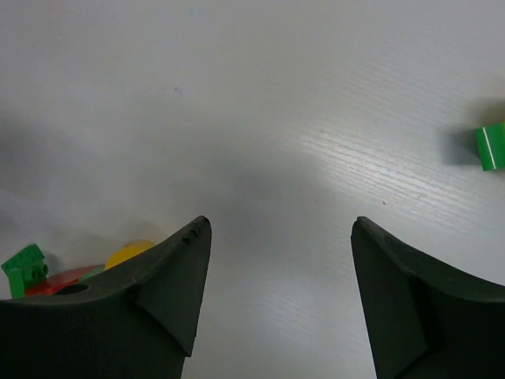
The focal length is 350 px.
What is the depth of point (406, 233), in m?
0.286
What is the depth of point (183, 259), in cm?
10.9
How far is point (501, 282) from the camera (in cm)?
28.3
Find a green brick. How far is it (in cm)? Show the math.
Position in the image: (492, 138)
Endpoints: (489, 126), (498, 169)
Size in pixels = √((498 − 489)² + (169 − 126)²) = 44 px
True size ≈ 3.1 cm
Depth = focal length × true size / size in pixels = 350 × 3.1 / 44 = 24.7 cm
